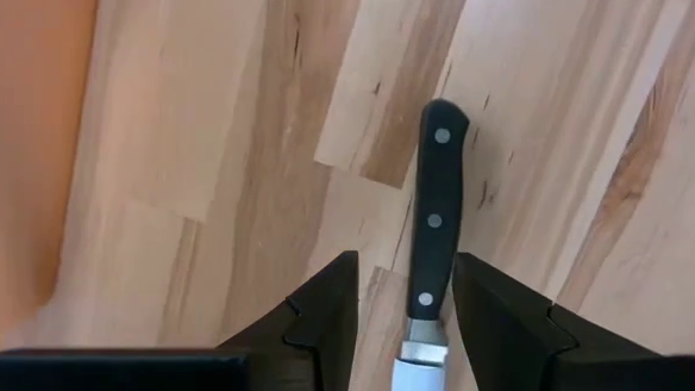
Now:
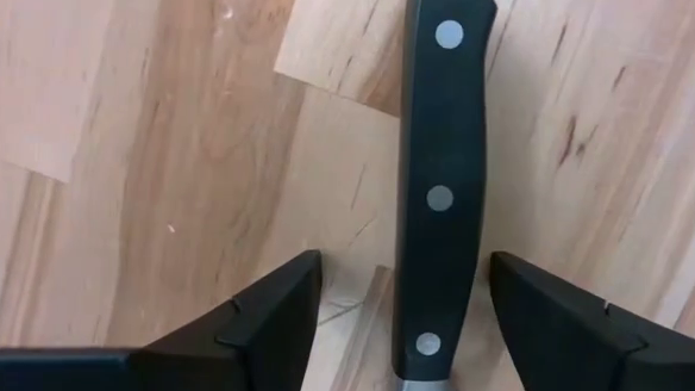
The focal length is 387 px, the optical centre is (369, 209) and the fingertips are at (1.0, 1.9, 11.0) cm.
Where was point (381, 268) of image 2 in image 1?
[377, 268]
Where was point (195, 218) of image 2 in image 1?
[272, 243]
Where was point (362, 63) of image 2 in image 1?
[362, 155]
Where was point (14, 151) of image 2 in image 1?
[178, 208]
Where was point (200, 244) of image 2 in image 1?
[275, 256]
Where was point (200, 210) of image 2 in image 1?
[275, 238]
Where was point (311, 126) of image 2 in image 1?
[334, 190]
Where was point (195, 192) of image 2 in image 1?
[272, 228]
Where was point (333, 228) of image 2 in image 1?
[349, 246]
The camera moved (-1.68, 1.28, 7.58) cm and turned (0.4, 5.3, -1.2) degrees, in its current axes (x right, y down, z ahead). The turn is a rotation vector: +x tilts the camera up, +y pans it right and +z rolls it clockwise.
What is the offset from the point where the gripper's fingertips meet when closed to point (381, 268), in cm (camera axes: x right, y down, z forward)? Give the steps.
Same point in image 1: (377, 268)
Lens distortion: small
With the camera's turn undone = (377, 268) rotated by (-0.4, -5.3, 1.2) degrees = (340, 271)
Parallax in x = 340 - 381 = -41 px
Pixels from centre = 340 - 369 = -29 px
Depth = (focal length * move right - pixels from centre * move ahead) / parallax = (387 * (-1.68) - (-29) * 7.58) / (-41) = (-650.16 - (-219.82)) / (-41) = -430.34 / (-41) = 10.5 cm
Right of the camera = (x - centre x) * depth / focal length = (381 - 369) * 10.5 / 387 = 0.3 cm
Down from the camera = (y - centre y) * depth / focal length = (268 - 209) * 10.5 / 387 = 1.6 cm
From the fingertips = (right, down, depth) - fingertips = (0.3, 1.6, 10.5) - (1.0, 1.9, 11.0) = (-0.7, -0.3, -0.5) cm
Between the fingers? yes
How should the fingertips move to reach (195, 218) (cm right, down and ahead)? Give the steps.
Same point in image 1: (272, 243)
Lens distortion: small
With the camera's turn undone = (272, 243) rotated by (-0.4, -5.3, 1.2) degrees = (232, 244)
Parallax in x = 232 - 195 = 37 px
Pixels from centre = 232 - 369 = -137 px
Depth = (focal length * move right - pixels from centre * move ahead) / parallax = (387 * (-1.68) - (-137) * 7.58) / 37 = (-650.16 - (-1038.46)) / 37 = 388.3 / 37 = 10.5 cm
Right of the camera = (x - centre x) * depth / focal length = (195 - 369) * 10.5 / 387 = -4.7 cm
Down from the camera = (y - centre y) * depth / focal length = (218 - 209) * 10.5 / 387 = 0.2 cm
From the fingertips = (right, down, depth) - fingertips = (-4.7, 0.2, 10.5) - (1.0, 1.9, 11.0) = (-5.7, -1.7, -0.5) cm
Between the fingers? no
